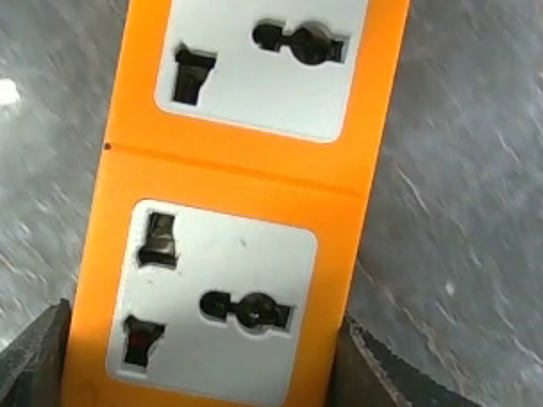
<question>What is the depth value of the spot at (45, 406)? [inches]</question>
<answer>4.3 in.</answer>
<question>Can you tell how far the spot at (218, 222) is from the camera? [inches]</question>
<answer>4.9 in.</answer>
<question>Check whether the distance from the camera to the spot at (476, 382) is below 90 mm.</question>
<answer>No.</answer>
